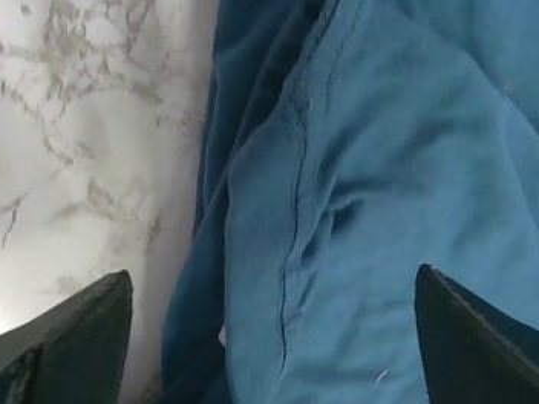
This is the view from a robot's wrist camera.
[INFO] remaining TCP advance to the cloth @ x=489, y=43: 6.5 centimetres
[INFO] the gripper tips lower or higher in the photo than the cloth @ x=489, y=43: lower
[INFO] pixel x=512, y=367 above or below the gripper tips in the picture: below
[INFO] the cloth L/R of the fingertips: right
